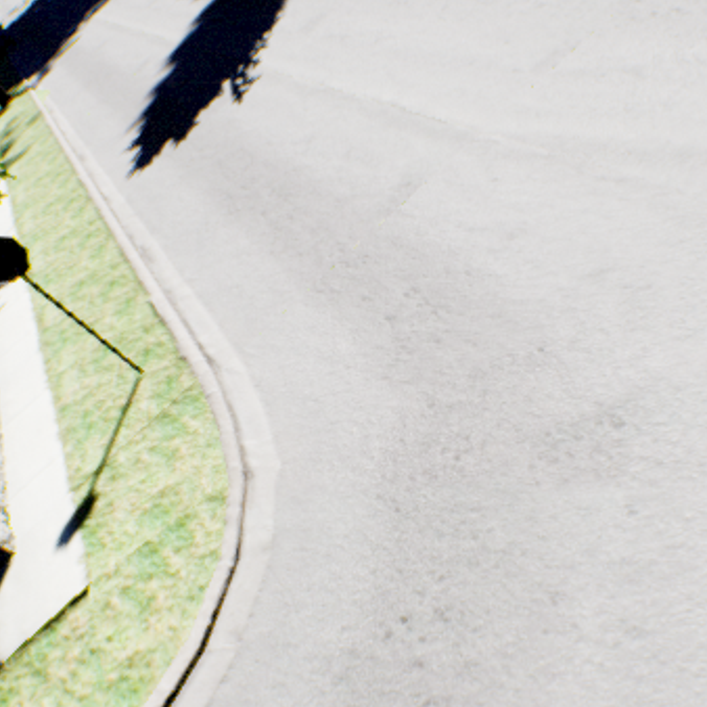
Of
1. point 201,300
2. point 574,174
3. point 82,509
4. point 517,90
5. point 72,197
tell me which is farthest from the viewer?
point 72,197

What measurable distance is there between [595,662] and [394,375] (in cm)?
314

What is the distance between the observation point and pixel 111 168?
52.1 ft

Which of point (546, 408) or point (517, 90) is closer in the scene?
point (546, 408)

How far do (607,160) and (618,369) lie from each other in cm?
266

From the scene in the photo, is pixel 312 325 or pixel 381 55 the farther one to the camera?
pixel 381 55

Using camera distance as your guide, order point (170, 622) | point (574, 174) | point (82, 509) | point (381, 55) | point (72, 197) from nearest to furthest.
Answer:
point (170, 622) < point (574, 174) < point (82, 509) < point (381, 55) < point (72, 197)

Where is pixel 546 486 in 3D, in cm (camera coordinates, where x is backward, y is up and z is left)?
(-470, -96, -140)

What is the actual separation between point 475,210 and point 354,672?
15.8ft

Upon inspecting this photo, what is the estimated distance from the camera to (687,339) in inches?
190

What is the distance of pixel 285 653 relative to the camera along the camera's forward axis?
16.5 ft

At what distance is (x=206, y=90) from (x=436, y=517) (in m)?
13.5

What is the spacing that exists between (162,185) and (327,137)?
4252mm

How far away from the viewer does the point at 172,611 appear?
5.81m

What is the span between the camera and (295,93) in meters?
12.6

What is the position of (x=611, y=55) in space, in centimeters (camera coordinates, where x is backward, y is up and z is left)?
(-777, 349, -305)

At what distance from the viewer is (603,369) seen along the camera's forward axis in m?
5.07

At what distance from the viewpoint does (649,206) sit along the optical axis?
232 inches

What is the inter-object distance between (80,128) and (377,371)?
17.3 metres

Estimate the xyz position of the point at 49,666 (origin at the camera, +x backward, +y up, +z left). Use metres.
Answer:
(-6.23, -2.87, 2.76)

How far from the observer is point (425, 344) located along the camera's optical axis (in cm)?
634

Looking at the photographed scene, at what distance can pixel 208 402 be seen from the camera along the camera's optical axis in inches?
297

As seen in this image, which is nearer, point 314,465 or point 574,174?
point 314,465
